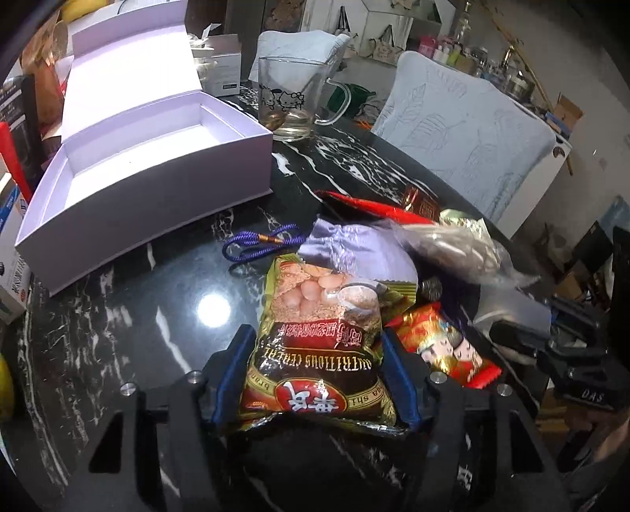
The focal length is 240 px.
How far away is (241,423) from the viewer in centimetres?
7.2

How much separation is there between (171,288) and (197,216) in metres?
0.064

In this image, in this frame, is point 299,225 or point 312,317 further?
point 299,225

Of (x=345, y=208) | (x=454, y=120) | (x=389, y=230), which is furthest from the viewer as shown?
(x=454, y=120)

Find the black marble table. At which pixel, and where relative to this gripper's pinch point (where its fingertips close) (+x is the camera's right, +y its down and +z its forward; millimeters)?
(138, 327), offset (-105, 2, -16)

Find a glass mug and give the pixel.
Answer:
(291, 102)

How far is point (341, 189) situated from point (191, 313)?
6.78 inches

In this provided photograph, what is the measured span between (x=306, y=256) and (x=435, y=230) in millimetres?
82

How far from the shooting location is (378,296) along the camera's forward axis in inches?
4.10

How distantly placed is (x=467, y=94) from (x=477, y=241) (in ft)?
1.781

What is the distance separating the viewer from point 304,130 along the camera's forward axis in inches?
10.87

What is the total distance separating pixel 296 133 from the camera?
0.273m

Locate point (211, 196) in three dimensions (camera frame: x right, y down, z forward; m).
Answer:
(-0.078, -0.054, 0.167)

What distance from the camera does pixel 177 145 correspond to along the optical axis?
9.47 inches

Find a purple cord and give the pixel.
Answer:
(245,238)

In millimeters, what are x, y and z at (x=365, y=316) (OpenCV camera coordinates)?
(21, 20, 96)

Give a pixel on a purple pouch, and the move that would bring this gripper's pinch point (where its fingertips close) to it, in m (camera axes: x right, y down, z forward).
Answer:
(354, 244), offset (0.024, -0.048, 0.011)

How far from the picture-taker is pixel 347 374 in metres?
0.081

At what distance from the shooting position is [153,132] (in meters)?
0.246

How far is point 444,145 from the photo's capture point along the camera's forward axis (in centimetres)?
45.3
